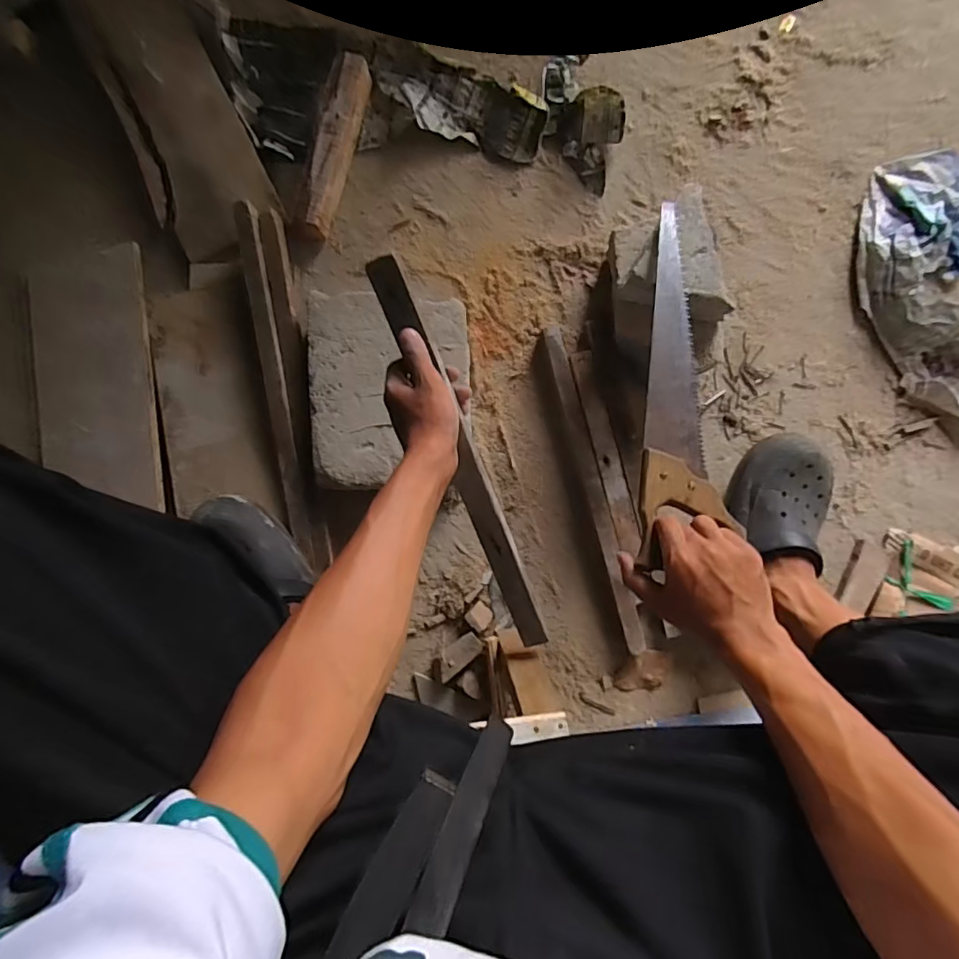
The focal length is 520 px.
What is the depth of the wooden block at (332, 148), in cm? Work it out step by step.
Edge pixels: (358, 54), (307, 241)
True span: about 26.7 cm
Apparent span = sqrt((358 - 307)^2 + (241 - 54)^2) = 194 px
Depth = focal length * true span / apparent span = 520 * 26.7 / 194 = 71.6 cm
